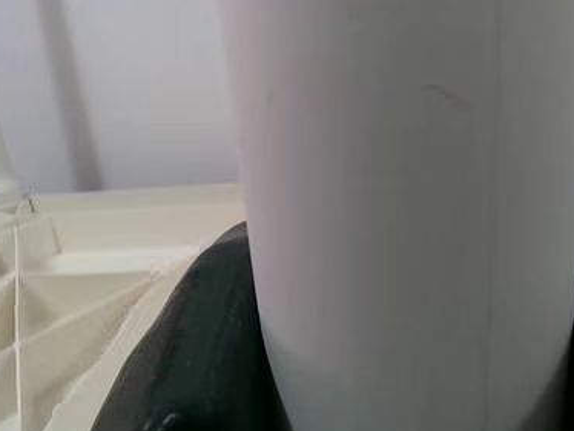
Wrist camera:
The scene depth at the leg at pixel <416, 123> is 5.3 centimeters.
The range from the camera to the spot at pixel <72, 321> is 35.5 centimeters.
The depth of the spot at pixel <39, 313> is 40.2 centimeters.
The straight-line distance between the leg at pixel <416, 123> and the spot at pixel <389, 72> is 0.5 centimeters.
